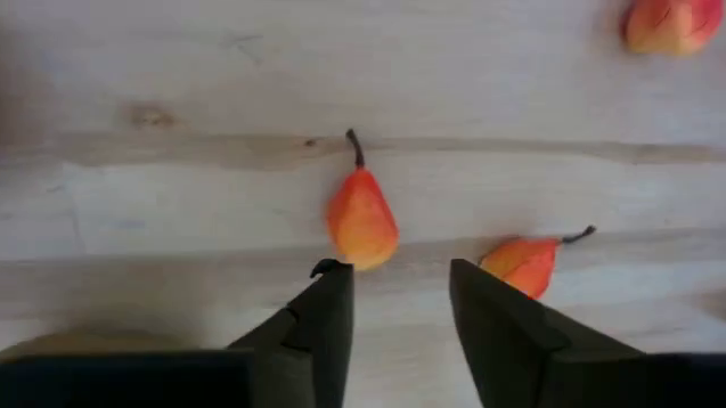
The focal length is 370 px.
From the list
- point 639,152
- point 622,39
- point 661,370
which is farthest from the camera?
point 639,152

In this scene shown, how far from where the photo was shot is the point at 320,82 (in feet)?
0.446

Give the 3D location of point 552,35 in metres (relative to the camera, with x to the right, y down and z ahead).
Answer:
(0.077, -0.069, 0.150)

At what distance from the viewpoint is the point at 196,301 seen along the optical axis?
15.6 centimetres

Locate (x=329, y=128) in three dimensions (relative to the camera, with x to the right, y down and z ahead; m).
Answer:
(-0.013, -0.029, 0.143)

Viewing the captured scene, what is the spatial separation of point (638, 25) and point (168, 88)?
18.4cm

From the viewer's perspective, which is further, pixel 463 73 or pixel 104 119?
pixel 463 73

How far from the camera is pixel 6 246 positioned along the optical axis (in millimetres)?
132

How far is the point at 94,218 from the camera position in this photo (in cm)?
13.5

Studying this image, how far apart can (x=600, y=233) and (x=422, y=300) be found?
10.2cm

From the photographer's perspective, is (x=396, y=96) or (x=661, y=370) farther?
(x=396, y=96)

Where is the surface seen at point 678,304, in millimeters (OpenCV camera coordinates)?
(201, 64, 230)

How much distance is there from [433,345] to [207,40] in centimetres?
17.3

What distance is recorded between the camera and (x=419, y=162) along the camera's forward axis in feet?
0.511

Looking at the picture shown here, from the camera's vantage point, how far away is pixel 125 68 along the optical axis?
4.77 inches

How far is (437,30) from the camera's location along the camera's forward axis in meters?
0.139

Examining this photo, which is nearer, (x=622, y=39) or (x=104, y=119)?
(x=104, y=119)

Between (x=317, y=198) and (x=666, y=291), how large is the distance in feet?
0.733

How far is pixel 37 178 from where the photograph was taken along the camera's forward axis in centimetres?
12.6

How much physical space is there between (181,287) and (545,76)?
176 mm

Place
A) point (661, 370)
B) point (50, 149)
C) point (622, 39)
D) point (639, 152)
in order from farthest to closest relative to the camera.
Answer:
point (639, 152) > point (622, 39) > point (50, 149) > point (661, 370)

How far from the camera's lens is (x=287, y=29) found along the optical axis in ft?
0.419

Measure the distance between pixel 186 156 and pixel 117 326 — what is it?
0.078 m
